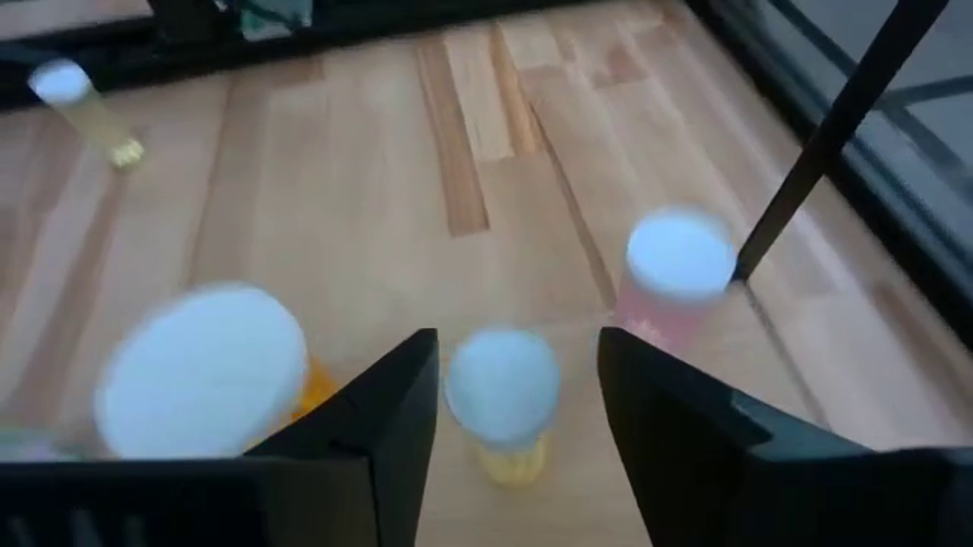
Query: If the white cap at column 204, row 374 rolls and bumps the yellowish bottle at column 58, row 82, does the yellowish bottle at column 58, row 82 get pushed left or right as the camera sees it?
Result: left
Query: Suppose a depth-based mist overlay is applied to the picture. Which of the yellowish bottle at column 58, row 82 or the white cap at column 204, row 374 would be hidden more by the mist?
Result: the yellowish bottle
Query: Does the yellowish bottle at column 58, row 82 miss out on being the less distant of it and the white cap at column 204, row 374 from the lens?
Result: yes
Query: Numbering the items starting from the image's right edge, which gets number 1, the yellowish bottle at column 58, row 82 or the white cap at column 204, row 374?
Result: the white cap
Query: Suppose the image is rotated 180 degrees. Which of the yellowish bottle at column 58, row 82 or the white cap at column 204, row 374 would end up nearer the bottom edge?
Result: the yellowish bottle
